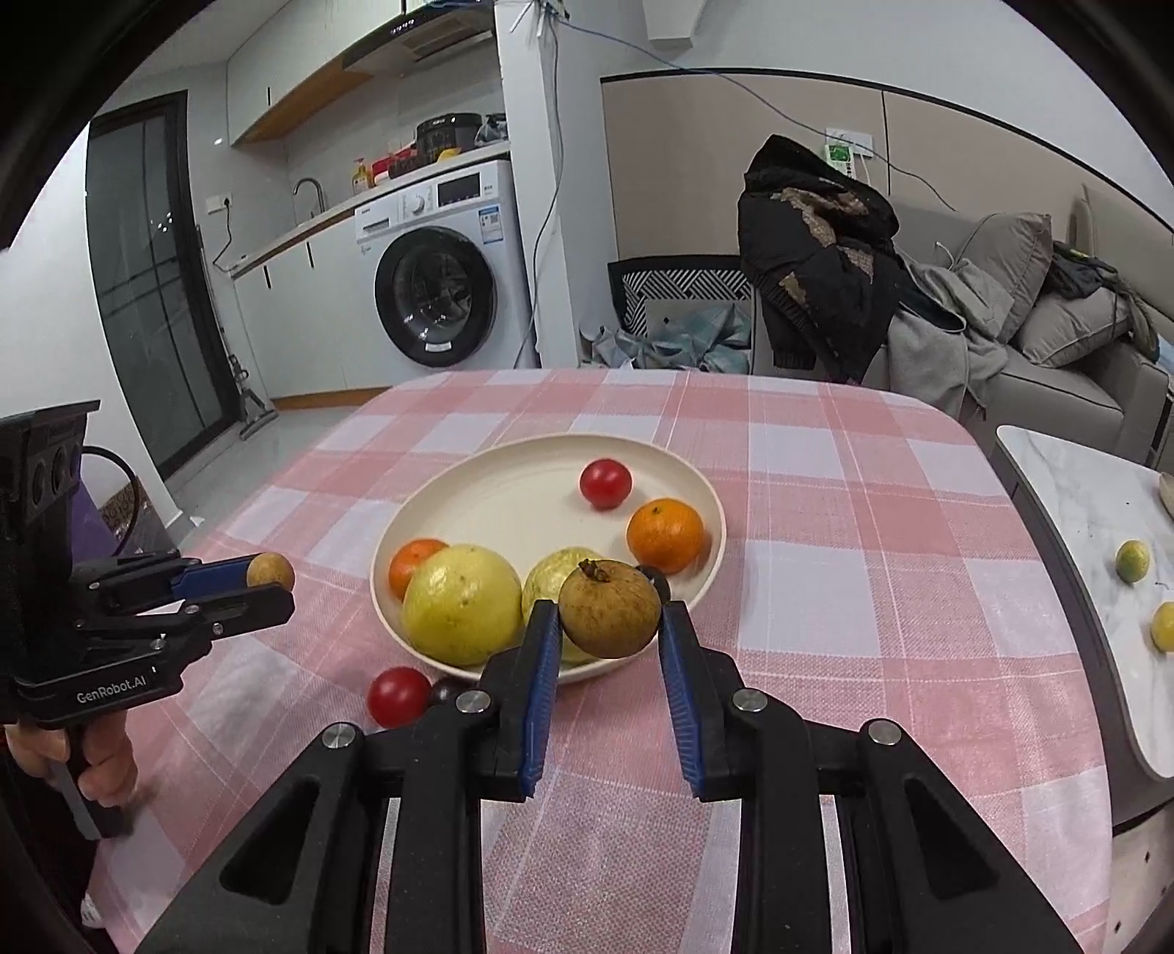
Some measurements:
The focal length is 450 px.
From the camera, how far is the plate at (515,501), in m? Maybe 0.299 m.
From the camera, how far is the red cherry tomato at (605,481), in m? Maybe 0.271 m.
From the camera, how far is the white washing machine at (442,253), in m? Maybe 1.158 m.
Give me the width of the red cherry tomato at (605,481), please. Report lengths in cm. Best guess: 3.0 cm.
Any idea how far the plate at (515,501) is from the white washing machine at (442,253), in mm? Best guess: 1245 mm.
